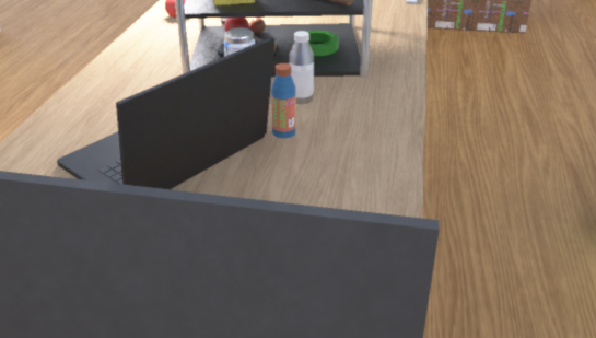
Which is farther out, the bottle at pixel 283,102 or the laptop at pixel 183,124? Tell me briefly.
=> The more distant is the bottle.
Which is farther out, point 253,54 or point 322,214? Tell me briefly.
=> The more distant is point 253,54.
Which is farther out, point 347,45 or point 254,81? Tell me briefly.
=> The more distant is point 347,45.
